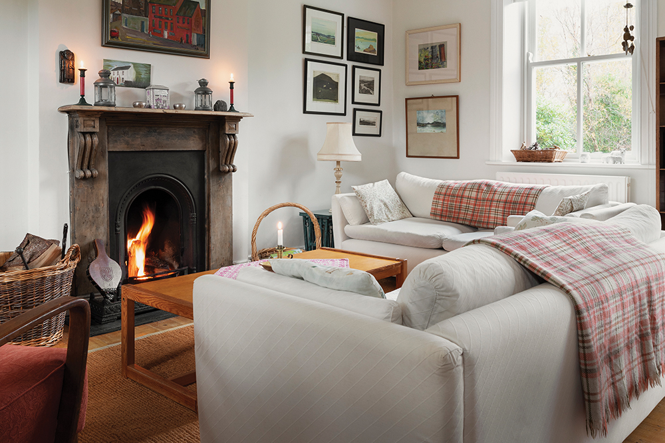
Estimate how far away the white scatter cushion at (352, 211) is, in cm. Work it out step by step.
Edges: (345, 193), (359, 224)
True size ≈ 28.1 cm
Size in the image = √((359 − 345)² + (224 − 193)²) = 34 px
Focal length ≈ 560 px
Distance from the camera = focal length × true size / size in the image = 560 × 28.1 / 34 = 462.8 cm
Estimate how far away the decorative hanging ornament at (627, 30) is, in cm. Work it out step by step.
Edges: (627, 0), (629, 53)
True size ≈ 36.1 cm
Size in the image = √((629 − 627)² + (53 − 0)²) = 53 px
Distance from the camera = focal length × true size / size in the image = 560 × 36.1 / 53 = 381.4 cm
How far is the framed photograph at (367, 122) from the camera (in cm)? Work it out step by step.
Edges: (353, 122), (381, 122)
True size ≈ 30.1 cm
Size in the image = 381 − 353 = 28 px
Distance from the camera = focal length × true size / size in the image = 560 × 30.1 / 28 = 602.0 cm
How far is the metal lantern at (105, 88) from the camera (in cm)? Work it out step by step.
Edges: (104, 69), (104, 106)
True size ≈ 23.2 cm
Size in the image = 106 − 69 = 37 px
Distance from the camera = focal length × true size / size in the image = 560 × 23.2 / 37 = 351.1 cm
